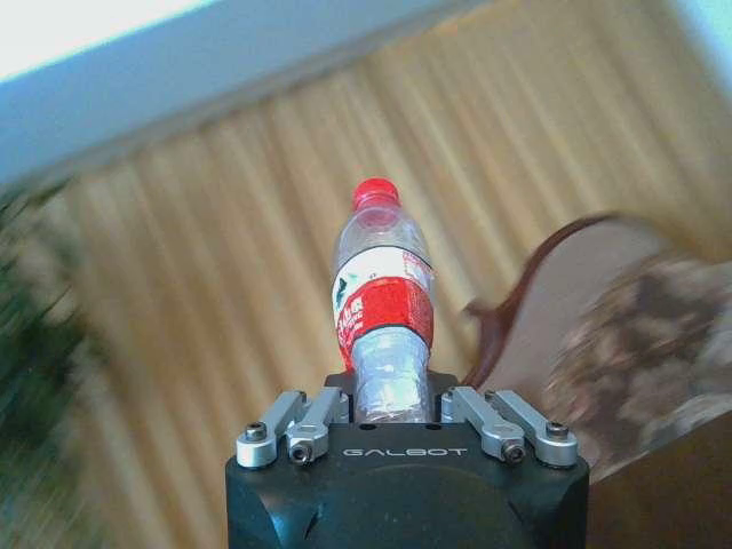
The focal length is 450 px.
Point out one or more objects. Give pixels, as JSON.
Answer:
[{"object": "bottle", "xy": [383, 297]}]

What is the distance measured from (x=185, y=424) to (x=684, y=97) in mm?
3014

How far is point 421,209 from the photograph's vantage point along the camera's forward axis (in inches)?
85.98

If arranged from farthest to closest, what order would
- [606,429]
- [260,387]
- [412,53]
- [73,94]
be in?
[412,53]
[260,387]
[73,94]
[606,429]

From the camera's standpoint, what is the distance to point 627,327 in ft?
4.477

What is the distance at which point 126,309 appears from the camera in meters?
2.095

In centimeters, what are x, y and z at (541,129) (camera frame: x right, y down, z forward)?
(90.5, -78.3, 233.3)

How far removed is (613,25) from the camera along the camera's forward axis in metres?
2.441

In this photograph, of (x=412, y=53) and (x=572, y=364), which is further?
(x=412, y=53)

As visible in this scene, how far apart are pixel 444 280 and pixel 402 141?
2.454 ft

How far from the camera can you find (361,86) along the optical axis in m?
2.305

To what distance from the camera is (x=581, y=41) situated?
2415 mm

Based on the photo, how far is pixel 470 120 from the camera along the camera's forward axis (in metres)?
2.331

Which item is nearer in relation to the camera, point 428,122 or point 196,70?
point 196,70

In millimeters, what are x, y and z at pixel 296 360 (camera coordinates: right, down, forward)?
(-331, 377, 2114)

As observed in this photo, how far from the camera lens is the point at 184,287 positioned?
6.965 ft

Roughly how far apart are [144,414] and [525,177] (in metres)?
2.161

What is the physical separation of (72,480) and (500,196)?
2.143 m
